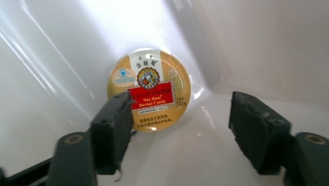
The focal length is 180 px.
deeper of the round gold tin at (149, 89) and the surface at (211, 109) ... The surface at (211, 109).
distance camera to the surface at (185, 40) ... 175 mm.
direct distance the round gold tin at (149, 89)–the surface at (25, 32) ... 112 mm.
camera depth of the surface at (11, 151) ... 160 mm.
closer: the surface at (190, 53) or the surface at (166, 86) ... The surface at (166, 86).
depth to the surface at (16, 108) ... 155 mm.
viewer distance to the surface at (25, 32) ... 147 mm.
